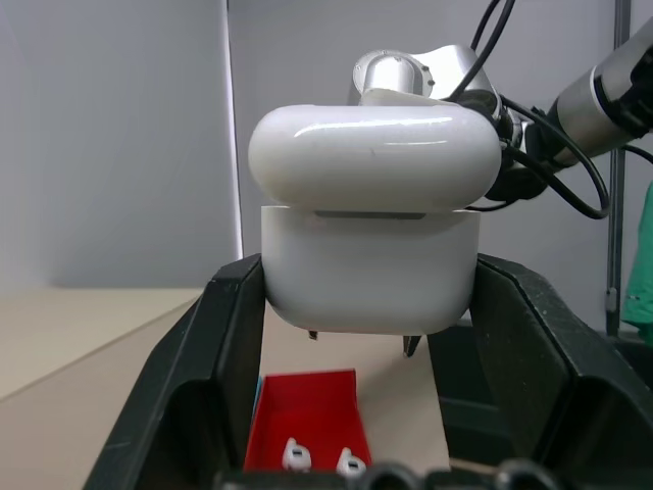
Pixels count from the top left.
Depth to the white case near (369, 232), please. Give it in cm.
approx. 8.7 centimeters
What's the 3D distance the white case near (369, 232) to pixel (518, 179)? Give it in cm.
approx. 32.6 centimeters
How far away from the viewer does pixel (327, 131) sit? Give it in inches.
approx. 3.0 inches
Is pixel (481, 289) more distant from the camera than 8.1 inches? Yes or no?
no
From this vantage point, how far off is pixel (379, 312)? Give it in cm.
approx. 9.0 centimeters
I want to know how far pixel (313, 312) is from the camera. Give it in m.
approx. 0.092 meters
